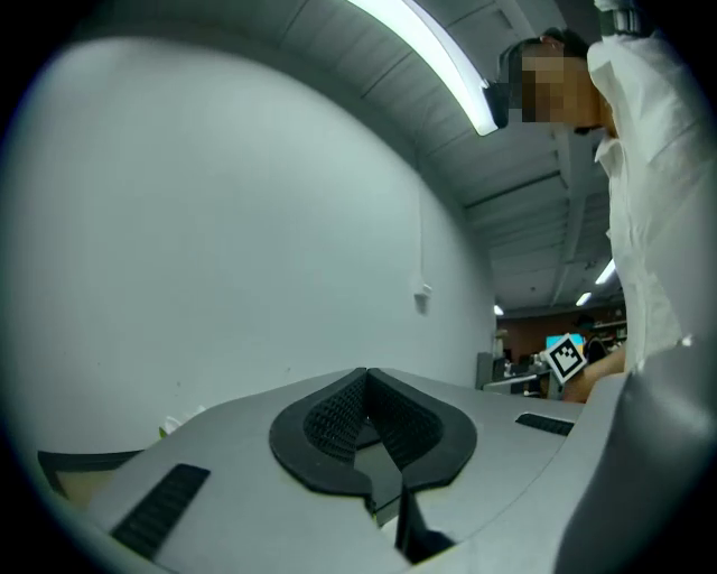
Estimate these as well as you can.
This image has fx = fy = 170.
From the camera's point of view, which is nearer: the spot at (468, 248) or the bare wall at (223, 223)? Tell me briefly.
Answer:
The bare wall at (223, 223), it seems.
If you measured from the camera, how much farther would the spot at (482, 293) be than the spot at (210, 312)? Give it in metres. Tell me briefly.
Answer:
Around 1.22 metres, I think.
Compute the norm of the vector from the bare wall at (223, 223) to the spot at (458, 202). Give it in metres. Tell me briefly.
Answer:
Just about 1.91 metres.
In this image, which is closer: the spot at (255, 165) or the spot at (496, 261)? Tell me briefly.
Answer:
It's the spot at (255, 165).
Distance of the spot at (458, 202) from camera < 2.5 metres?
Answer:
yes
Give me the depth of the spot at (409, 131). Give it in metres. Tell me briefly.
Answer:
It's roughly 1.03 metres from the lens.
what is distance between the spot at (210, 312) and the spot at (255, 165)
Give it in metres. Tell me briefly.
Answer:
Somewhere around 0.41 metres.
